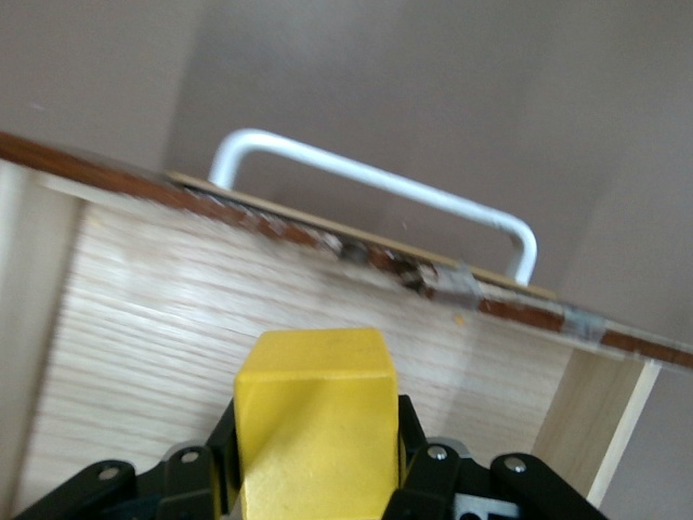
Identify whichever of the handle at [381, 181] and the drawer floor at [161, 326] lies farther from the camera.
the handle
Check: the yellow block at [315, 416] nearer than 0.2 m to camera? (Y/N)
Y
Length of the straight line joining the yellow block at [315, 416] and the drawer floor at [161, 326], in m?
0.139 m
Say how far point [297, 481] is from the handle at [381, 181]. (in m)
0.248 m
Please report the distance between the lens and point [597, 51]. (in m)
0.325 m
distance from point [339, 40] to point [489, 350], in m?
0.242 m
How far back from the lens is point [489, 350], in m?
0.256 m
How far does point [159, 142] lie from the point of view of this shot, in m?
0.313 m
